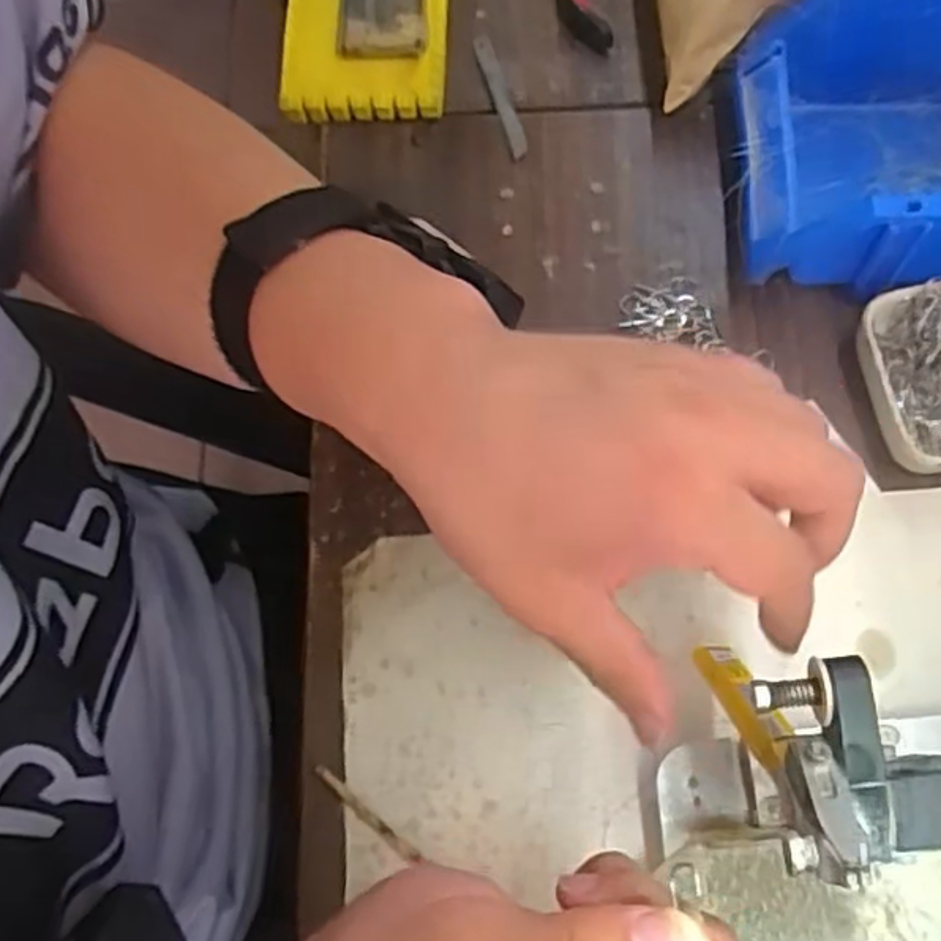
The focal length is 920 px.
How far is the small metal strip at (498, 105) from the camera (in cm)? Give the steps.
Endpoints: (478, 36), (523, 160)
Physical size ≈ 6.7 cm
Apparent size = sqrt((523 - 478)^2 + (160 - 36)^2) = 132 px
Distance from the camera = focal length * physical size / apparent size = 920 * 6.7 / 132 = 46.7 cm
